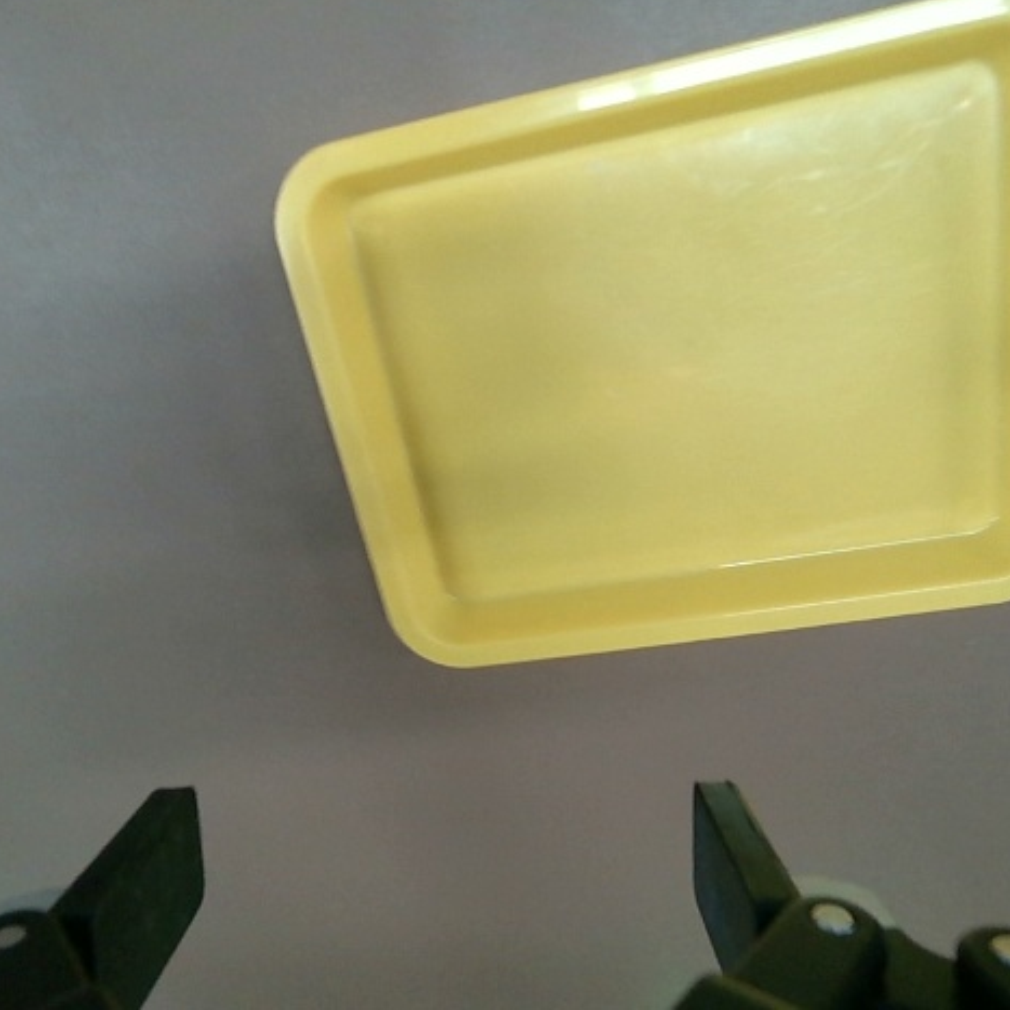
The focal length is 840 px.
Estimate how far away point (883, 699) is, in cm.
44.9
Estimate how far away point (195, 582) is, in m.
0.474
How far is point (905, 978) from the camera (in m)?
0.098
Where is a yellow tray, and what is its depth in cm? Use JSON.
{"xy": [701, 349], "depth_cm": 39.2}
